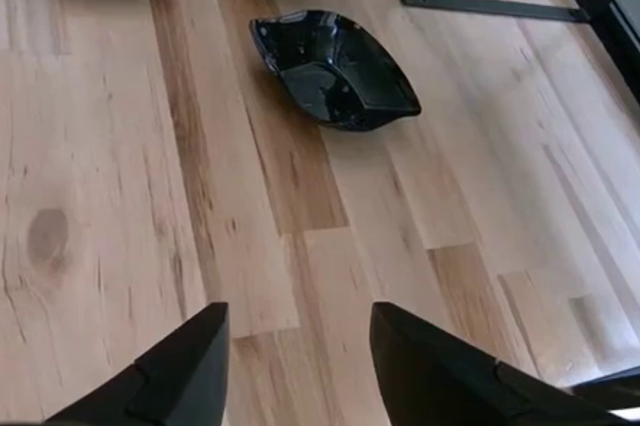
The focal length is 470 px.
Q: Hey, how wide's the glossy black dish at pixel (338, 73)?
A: 8.5 centimeters
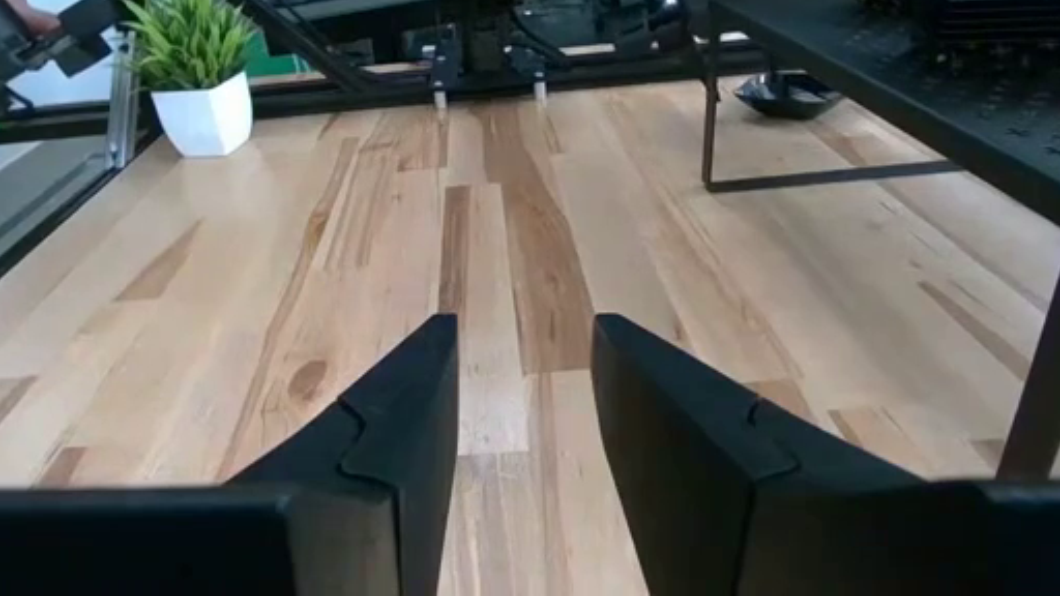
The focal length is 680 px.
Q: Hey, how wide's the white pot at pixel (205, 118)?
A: 8.1 centimeters
